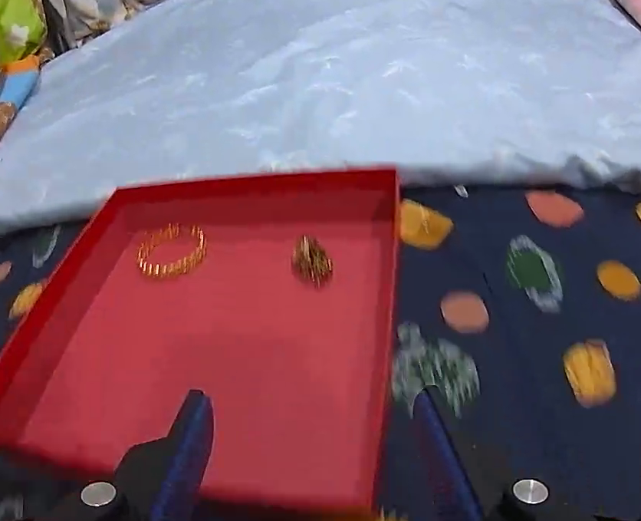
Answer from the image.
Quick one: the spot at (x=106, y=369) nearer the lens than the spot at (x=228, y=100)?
yes

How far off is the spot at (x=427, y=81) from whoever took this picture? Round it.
0.48 m

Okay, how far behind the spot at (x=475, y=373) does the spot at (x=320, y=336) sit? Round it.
0.04 m

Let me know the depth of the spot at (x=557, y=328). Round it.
0.27 m

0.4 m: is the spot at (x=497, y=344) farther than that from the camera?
no

